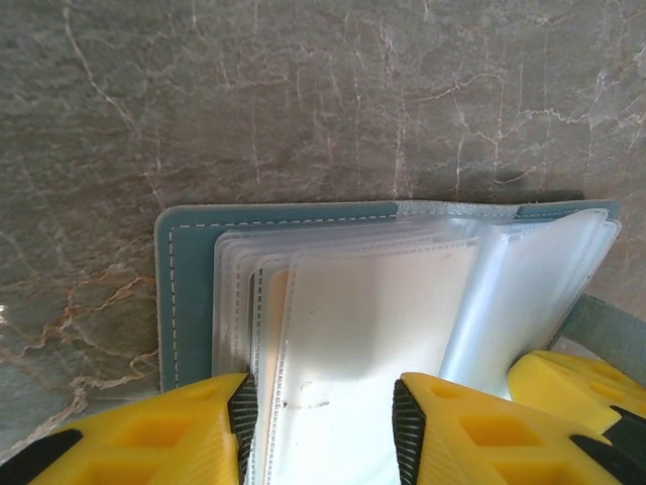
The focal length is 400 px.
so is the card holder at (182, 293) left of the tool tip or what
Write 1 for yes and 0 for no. 1
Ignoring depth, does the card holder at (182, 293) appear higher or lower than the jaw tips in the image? Higher.
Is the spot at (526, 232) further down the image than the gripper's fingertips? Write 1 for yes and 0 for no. 0.
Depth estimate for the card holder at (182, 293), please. Roughly 8.7 centimetres.
